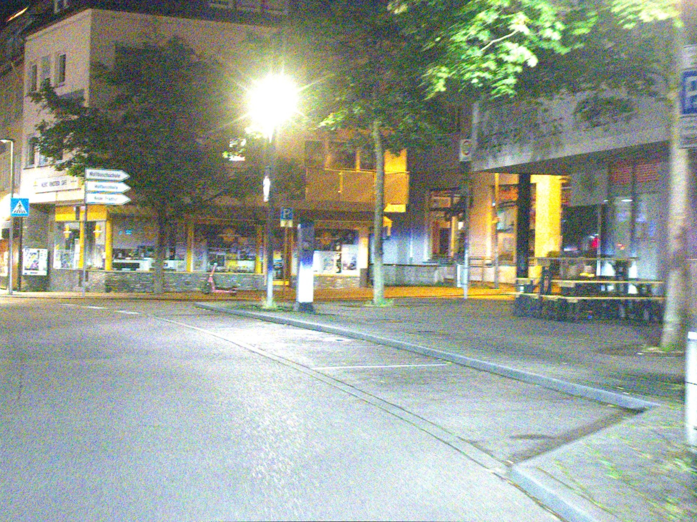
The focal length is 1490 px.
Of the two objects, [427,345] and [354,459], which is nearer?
[354,459]

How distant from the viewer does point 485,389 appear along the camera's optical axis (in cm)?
1541

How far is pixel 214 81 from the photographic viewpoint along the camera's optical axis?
49.5 meters

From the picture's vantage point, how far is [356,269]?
56810 mm

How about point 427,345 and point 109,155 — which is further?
point 109,155

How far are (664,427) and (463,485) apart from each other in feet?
8.60

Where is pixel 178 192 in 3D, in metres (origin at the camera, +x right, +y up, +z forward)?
(-5.43, 2.18, 47.63)

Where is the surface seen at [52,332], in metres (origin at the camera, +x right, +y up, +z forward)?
(-4.92, -1.17, 24.71)

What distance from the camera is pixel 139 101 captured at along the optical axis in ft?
161

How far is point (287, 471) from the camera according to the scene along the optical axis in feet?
32.7

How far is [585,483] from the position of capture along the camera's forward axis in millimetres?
9047

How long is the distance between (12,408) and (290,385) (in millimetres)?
3337

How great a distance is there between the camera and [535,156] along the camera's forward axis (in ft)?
106

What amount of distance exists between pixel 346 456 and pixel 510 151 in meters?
23.5

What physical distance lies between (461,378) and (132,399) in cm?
404

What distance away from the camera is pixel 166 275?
53.0 m

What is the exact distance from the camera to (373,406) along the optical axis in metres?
14.0

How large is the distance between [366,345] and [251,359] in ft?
10.4

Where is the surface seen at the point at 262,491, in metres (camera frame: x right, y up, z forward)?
(-0.53, -1.41, 9.20)

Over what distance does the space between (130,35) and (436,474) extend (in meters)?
43.0

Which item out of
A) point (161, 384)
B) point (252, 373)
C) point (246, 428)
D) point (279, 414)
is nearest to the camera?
point (246, 428)

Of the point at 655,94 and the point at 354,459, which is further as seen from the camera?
the point at 655,94

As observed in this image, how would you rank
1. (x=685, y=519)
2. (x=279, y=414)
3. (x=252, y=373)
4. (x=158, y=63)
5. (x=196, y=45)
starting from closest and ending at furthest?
(x=685, y=519) < (x=279, y=414) < (x=252, y=373) < (x=158, y=63) < (x=196, y=45)
